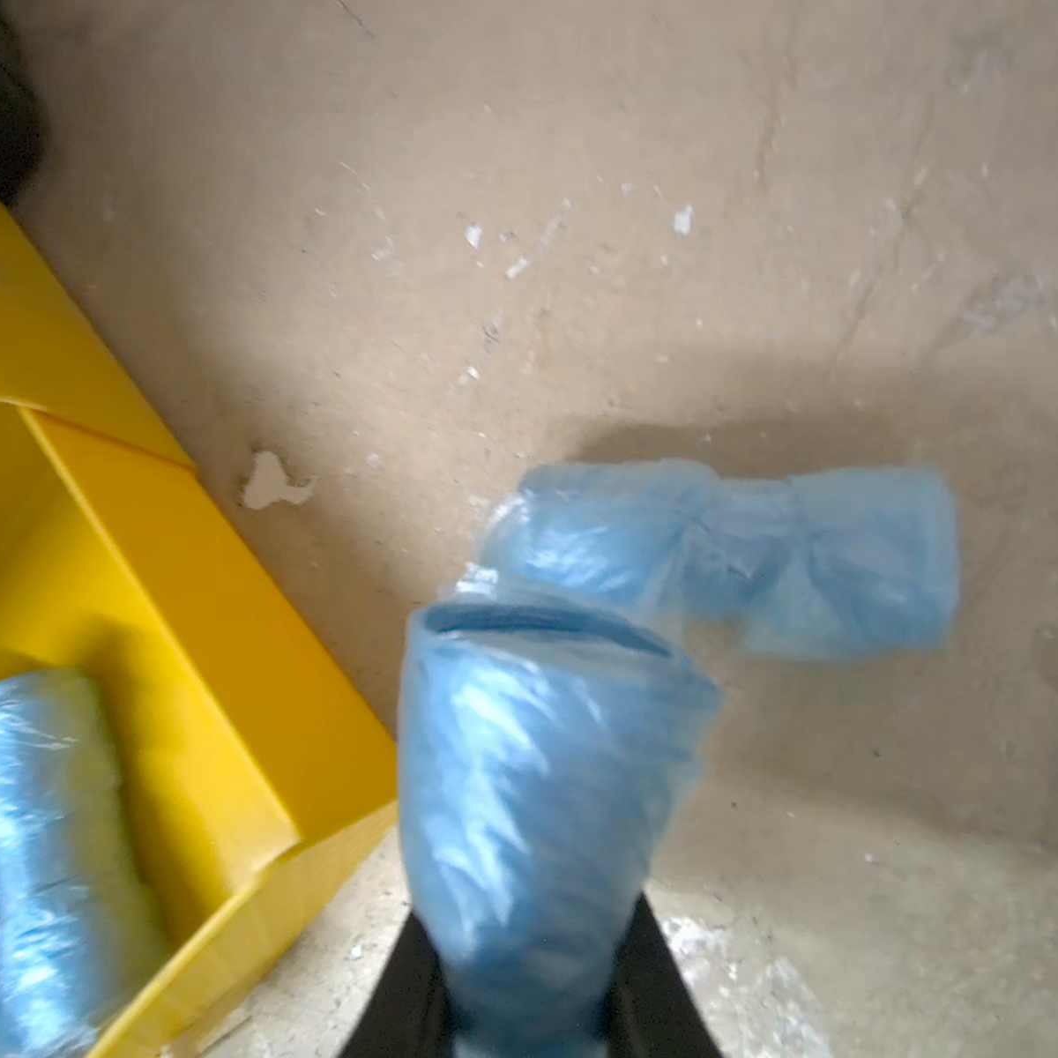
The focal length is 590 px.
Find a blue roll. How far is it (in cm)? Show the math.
Pixel: (511, 681)
Edges: (400, 808), (657, 843)
Span in the image = sqrt((657 - 400)^2 + (843 - 808)^2) = 259 px
Real span: about 3.4 cm
Depth = focal length * real span / span in the image = 590 * 3.4 / 259 = 7.7 cm
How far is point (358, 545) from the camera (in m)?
0.20
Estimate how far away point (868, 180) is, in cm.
16.9
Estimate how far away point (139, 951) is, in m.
0.18
